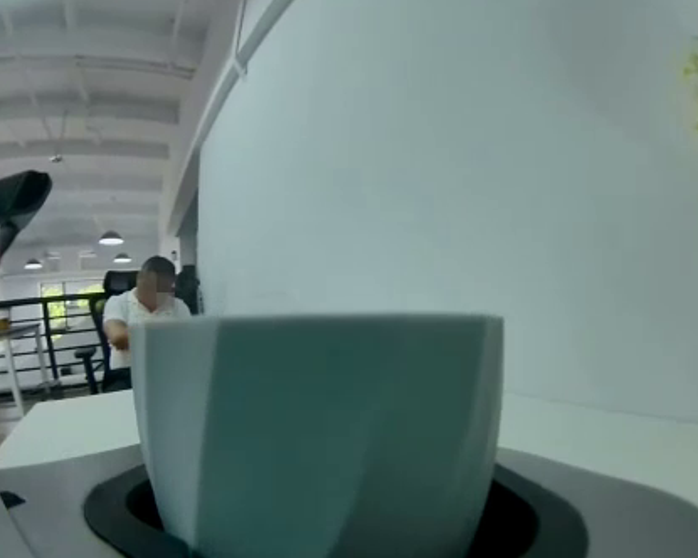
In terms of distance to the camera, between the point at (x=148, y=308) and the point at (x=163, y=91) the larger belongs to the point at (x=163, y=91).
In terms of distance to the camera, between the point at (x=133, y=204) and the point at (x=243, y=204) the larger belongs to the point at (x=133, y=204).
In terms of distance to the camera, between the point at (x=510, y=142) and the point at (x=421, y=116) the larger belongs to the point at (x=421, y=116).
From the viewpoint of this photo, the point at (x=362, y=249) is twenty-one inches away.
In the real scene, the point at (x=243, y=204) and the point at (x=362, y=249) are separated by thirty inches, point to point.
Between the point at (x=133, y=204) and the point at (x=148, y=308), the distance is two hundred nine inches.
